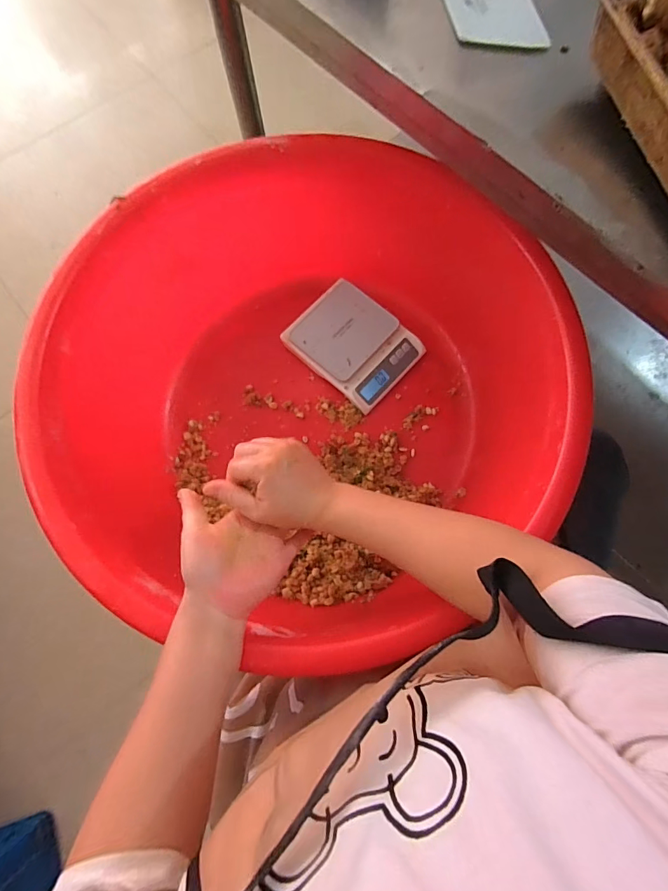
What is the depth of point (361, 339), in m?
0.635
